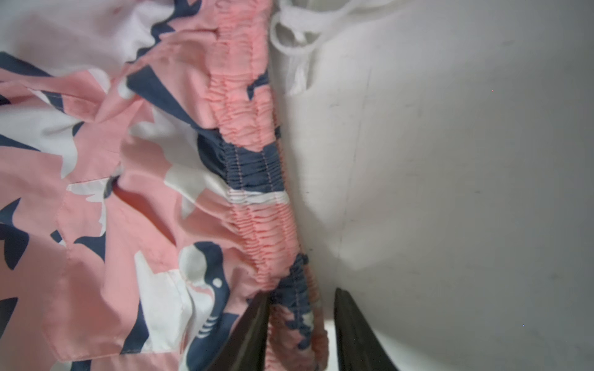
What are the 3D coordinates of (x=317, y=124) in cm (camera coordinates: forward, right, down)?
(9.0, 0.9, -2.4)

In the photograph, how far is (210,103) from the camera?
0.087 m

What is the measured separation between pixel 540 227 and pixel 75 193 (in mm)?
238

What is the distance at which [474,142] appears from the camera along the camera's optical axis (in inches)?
2.86

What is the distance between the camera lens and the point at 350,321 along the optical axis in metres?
0.075

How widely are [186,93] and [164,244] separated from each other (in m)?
0.072

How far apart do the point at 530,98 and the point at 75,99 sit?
0.205 m

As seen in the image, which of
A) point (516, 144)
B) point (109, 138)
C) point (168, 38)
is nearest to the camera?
point (516, 144)

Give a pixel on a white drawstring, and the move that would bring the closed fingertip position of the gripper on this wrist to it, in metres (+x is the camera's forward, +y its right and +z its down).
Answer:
[299,39], offset (-0.013, 0.000, -0.104)

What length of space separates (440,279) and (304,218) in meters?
0.059

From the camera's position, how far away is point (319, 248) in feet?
0.322

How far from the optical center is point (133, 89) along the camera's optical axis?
91 millimetres

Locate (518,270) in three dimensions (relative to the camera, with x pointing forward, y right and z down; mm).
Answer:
(73, 78, 28)

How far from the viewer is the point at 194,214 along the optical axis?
9.5 centimetres

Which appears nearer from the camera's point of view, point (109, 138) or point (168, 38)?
point (168, 38)

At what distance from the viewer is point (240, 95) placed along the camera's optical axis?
84mm

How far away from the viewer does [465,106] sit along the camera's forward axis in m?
0.072

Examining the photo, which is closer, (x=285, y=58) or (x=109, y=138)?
(x=285, y=58)

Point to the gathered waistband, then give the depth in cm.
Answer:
(257, 209), 9.0 cm
